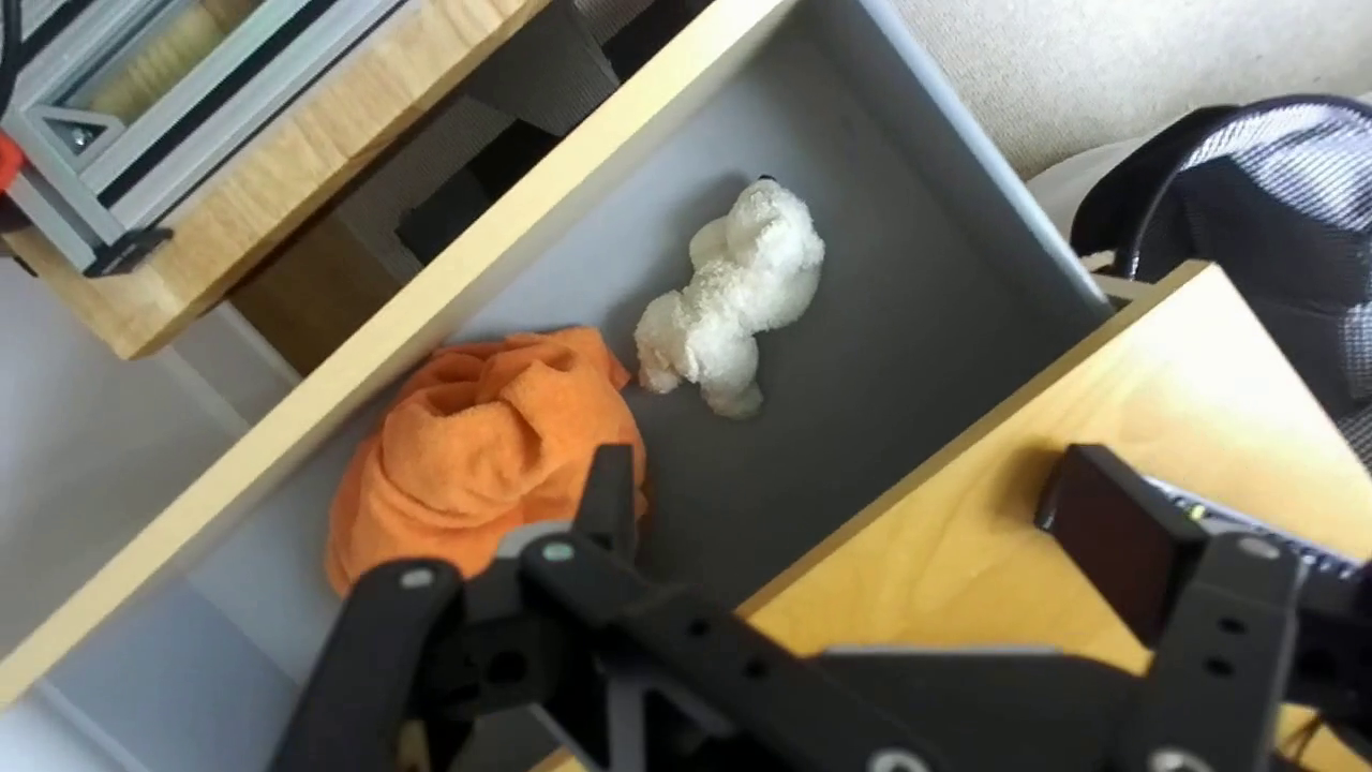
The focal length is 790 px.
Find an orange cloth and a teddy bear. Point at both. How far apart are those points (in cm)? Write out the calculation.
Orange cloth: pixel (483, 450), depth ≈ 54.5 cm
Teddy bear: pixel (739, 290), depth ≈ 57.4 cm
Gap in the image plane ≈ 21.2 cm
Depth gap = 57.4 - 54.5 = 2.9 cm
Straight-line distance = √(gap in the image plane² + depth gap²) = √(21.2² + 2.9²) = 21.4 cm
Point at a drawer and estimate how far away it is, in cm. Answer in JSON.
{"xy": [910, 310], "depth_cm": 64.8}
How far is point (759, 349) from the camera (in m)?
0.664
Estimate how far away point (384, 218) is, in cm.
116.3
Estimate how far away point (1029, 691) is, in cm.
9.0
